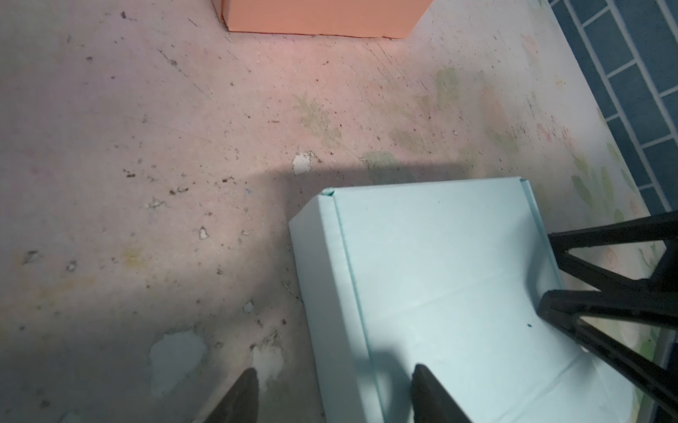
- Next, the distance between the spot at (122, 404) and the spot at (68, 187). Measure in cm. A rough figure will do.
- 8 centimetres
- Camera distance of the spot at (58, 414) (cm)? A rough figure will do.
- 8 centimetres
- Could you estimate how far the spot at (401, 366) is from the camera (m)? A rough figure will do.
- 0.10 metres
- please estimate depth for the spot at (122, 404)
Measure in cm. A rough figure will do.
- 9 centimetres
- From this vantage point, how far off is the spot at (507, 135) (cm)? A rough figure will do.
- 27 centimetres
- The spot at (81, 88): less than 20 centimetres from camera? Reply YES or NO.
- YES
